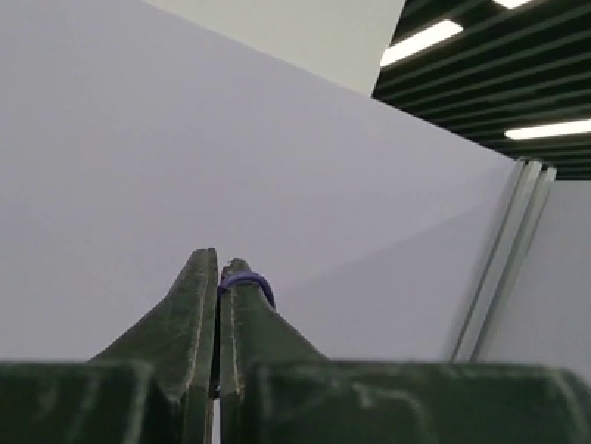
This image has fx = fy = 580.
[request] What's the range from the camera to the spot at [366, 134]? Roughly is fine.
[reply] 666 mm
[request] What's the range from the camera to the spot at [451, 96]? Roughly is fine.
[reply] 4307 mm
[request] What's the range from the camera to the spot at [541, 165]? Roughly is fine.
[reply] 702 mm
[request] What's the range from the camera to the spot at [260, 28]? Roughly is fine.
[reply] 723 mm
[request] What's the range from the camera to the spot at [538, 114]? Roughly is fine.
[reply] 4109 mm
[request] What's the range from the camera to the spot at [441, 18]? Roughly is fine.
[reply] 3235 mm
